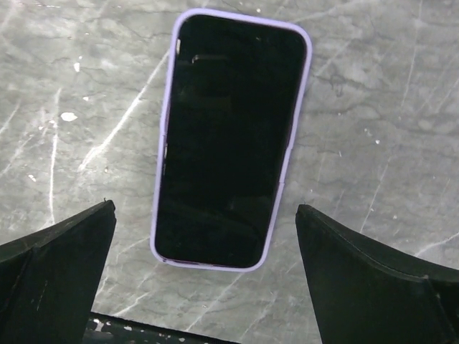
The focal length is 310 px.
Relative to the jaws, the side-to-side position of the cased phone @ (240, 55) is 2cm to the right.
The lilac case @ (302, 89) lies roughly 9cm from the fingertips.
To be level with the cased phone, the gripper must still advance 8cm.
